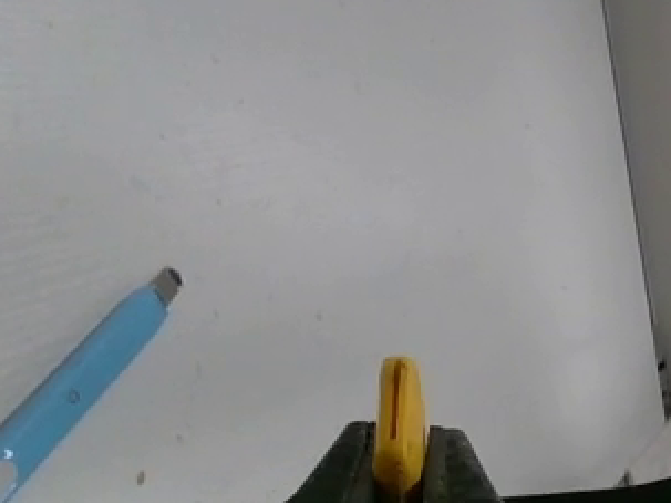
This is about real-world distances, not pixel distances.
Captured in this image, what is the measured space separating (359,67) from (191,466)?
9.35 inches

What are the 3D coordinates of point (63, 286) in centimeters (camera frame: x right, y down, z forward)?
(-10.1, 1.4, 34.0)

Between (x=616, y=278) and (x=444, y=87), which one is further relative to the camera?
(x=616, y=278)

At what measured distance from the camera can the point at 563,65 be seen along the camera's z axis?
69.7 cm

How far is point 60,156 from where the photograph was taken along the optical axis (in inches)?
13.64

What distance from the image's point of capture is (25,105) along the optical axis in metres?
0.338

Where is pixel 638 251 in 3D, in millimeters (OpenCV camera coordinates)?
(286, -1, 796)

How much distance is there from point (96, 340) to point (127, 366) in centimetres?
1.7

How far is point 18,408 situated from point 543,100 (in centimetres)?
47.1

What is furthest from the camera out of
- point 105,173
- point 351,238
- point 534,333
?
point 534,333

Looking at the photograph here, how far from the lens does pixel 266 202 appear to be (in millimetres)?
425

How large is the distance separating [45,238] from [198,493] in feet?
0.406

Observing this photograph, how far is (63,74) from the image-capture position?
35.1 centimetres

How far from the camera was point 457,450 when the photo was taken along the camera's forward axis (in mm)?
122

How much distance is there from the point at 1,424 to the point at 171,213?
0.370 ft

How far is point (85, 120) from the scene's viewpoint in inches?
14.01

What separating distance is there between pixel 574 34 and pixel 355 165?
32.9 cm

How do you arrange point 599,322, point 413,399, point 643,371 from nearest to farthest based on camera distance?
point 413,399 < point 599,322 < point 643,371

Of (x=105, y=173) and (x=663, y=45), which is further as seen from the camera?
(x=663, y=45)

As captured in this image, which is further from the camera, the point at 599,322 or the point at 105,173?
the point at 599,322

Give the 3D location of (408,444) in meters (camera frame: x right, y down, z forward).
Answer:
(0.011, 0.028, 0.126)

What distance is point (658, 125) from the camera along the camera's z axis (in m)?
0.833

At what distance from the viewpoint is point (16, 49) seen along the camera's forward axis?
0.338 m
